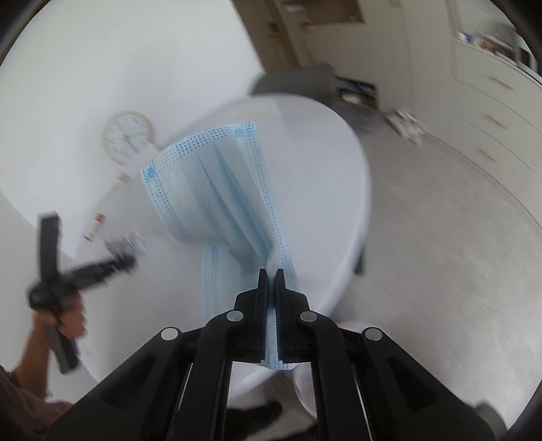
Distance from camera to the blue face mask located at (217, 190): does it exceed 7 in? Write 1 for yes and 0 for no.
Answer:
0
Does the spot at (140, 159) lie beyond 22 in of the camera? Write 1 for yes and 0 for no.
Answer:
1
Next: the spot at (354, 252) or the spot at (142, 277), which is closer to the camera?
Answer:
The spot at (354, 252)
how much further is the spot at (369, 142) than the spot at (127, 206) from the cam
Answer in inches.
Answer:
Approx. 33.4 in
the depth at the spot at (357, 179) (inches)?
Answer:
Approx. 14.8 in
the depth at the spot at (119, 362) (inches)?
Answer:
Approx. 11.8 in
